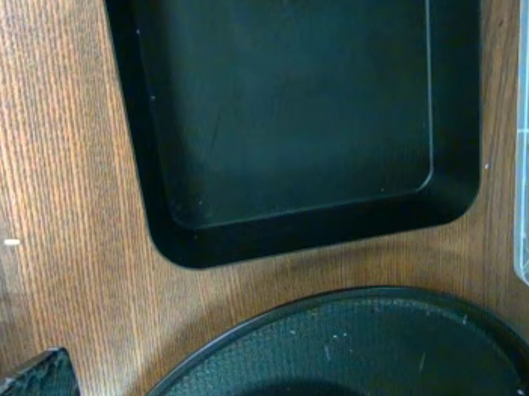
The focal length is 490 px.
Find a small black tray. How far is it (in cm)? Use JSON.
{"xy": [297, 30], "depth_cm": 27.9}
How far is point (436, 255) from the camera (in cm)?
34.3
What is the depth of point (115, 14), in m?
0.239
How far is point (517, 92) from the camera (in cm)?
32.9
